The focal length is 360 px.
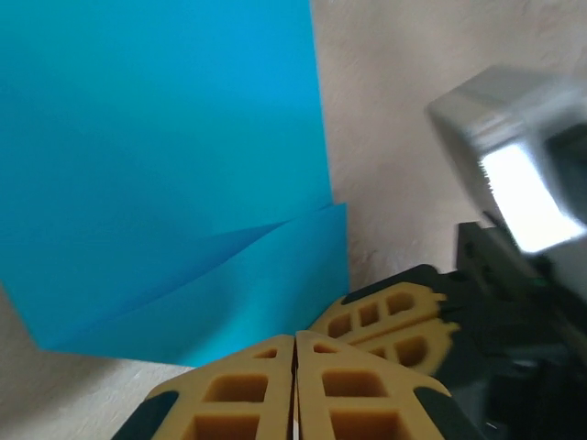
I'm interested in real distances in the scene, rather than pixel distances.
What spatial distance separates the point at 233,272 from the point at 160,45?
0.211ft

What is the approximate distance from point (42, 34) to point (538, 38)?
0.993ft

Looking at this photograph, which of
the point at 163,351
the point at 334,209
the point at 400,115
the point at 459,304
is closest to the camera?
the point at 163,351

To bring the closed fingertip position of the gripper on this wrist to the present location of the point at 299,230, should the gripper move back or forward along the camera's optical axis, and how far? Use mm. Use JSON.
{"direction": "forward", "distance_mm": 32}

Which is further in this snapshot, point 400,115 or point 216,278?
point 400,115

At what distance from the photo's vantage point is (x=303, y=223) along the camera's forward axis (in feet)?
0.416

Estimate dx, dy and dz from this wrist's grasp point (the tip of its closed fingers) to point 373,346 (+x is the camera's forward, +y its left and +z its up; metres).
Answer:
(0.021, -0.026, -0.007)

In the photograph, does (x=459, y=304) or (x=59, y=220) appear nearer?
(x=59, y=220)

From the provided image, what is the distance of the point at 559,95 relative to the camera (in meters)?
0.070

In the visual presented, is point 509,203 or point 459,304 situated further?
point 459,304

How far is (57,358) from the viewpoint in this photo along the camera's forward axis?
3.29 inches

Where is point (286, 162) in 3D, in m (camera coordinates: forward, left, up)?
(0.119, 0.001, 0.018)

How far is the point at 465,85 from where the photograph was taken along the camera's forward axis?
0.339ft

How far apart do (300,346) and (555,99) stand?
74 mm

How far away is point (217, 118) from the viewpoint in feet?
0.328

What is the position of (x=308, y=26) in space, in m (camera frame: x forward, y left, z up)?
(0.115, -0.006, 0.062)

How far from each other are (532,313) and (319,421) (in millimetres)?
82

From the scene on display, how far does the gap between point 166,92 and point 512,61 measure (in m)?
0.233

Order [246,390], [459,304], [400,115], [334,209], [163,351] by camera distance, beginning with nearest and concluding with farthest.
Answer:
[246,390] < [163,351] < [459,304] < [334,209] < [400,115]

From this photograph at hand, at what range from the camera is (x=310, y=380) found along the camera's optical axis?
0.219 feet

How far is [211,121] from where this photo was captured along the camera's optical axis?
0.099m

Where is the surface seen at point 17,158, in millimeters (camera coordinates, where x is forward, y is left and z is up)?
(72, 55, 12)

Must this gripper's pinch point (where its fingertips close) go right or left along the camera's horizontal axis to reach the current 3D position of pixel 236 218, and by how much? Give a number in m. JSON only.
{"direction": "left", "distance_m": 0.017}

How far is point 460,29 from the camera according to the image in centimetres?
17.9

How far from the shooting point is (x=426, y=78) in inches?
6.54

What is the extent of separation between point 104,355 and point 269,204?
62mm

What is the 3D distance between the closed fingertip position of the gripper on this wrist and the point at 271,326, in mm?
29
